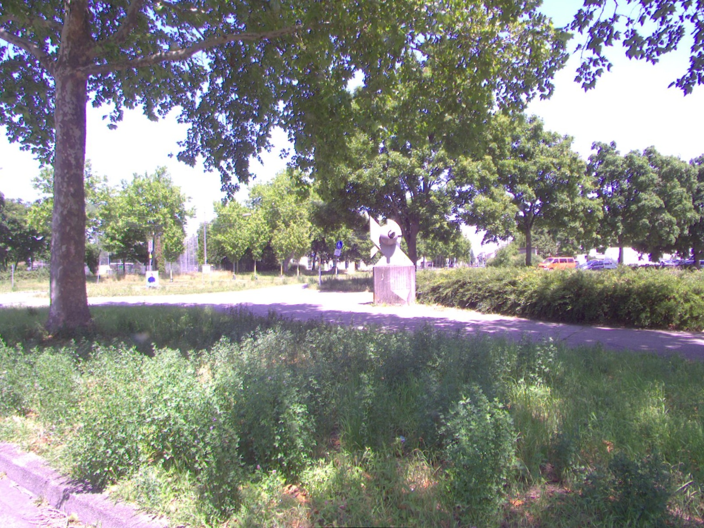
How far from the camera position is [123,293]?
2387 centimetres

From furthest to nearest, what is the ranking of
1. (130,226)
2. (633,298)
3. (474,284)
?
(130,226) > (474,284) > (633,298)

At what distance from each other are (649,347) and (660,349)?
267mm

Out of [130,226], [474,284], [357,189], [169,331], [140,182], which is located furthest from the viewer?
[130,226]

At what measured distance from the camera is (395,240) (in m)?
16.1

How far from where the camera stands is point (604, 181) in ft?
105

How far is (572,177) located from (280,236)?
36761 mm

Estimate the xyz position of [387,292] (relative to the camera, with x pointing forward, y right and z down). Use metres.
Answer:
(15.83, 1.32, 1.01)

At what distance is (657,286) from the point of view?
930 cm

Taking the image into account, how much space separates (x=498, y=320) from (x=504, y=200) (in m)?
13.4

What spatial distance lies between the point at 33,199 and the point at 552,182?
6183cm

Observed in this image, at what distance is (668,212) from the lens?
2845 centimetres

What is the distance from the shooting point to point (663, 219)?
2841cm

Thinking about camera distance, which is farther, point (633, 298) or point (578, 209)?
point (578, 209)

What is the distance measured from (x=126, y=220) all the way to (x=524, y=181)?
157ft

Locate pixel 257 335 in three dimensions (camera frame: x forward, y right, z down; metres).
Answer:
(7.65, -1.68, 1.22)

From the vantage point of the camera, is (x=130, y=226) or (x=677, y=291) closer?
(x=677, y=291)

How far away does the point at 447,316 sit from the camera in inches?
492

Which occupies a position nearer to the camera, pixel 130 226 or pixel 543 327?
pixel 543 327

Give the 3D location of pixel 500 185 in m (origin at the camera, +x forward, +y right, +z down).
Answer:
(25.35, 8.71, -4.43)

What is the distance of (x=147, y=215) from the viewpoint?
54.1 metres

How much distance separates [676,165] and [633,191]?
271cm

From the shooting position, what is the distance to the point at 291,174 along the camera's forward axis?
8.90 metres
